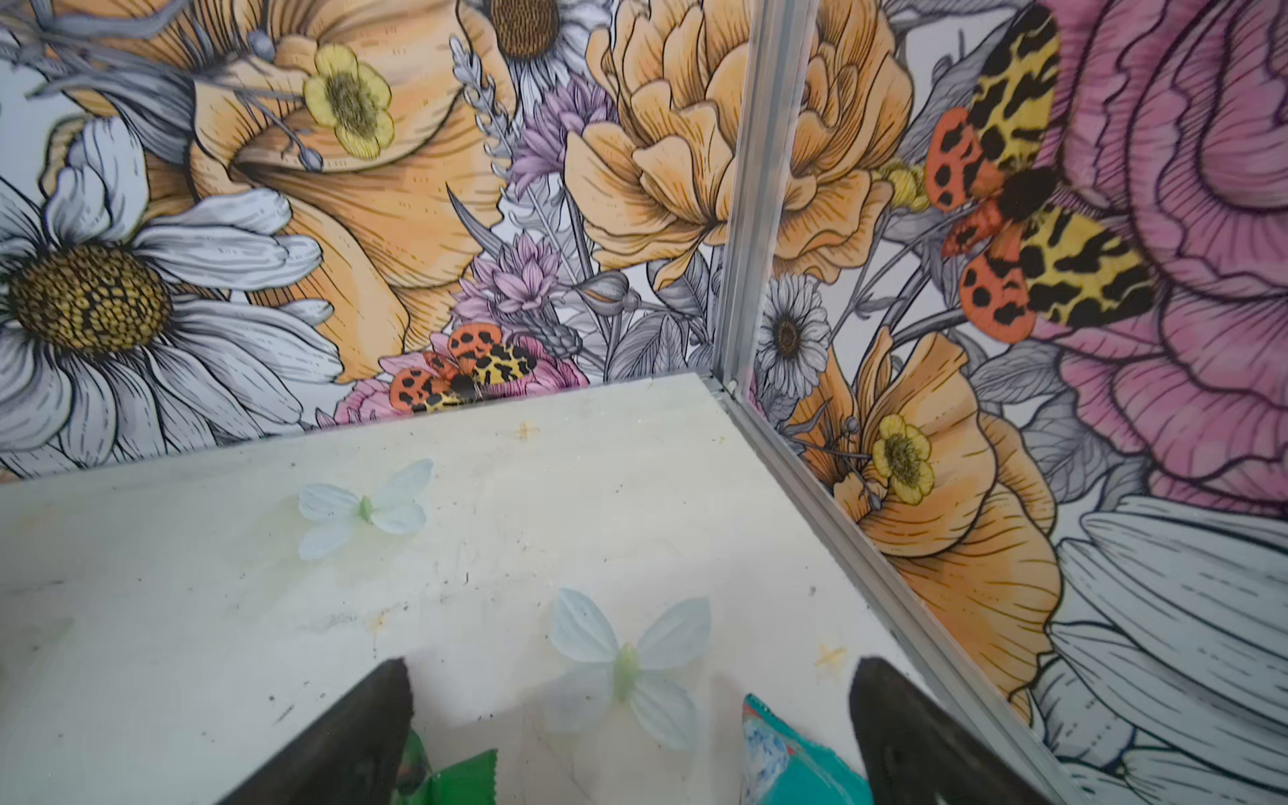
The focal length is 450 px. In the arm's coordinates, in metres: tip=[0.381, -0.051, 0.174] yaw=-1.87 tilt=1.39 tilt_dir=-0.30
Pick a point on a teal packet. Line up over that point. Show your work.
Teal packet: at (810, 774)
Going straight down, the gripper lands: below the picture
Offset right in the picture ≈ 0.073 m
Offset up in the picture ≈ 0.025 m
Picture right, in the arm's axes = (cos(yaw), sin(yaw)) = (cos(-1.87), sin(-1.87)) = (-0.295, -0.956)
Picture up, in the arm's axes = (-sin(yaw), cos(yaw)) = (0.956, -0.295)
Move = offset right × picture right + offset up × picture up = 0.073 × (-0.295, -0.956) + 0.025 × (0.956, -0.295) = (0.002, -0.077) m
Goal = tip + move = (0.381, -0.051) + (0.002, -0.077) = (0.383, -0.128) m
Distance to move = √(0.002² + (-0.077)²) = 0.077 m
Lined up to begin with (within 0.02 m)? 0.077 ≥ 0.02, so no
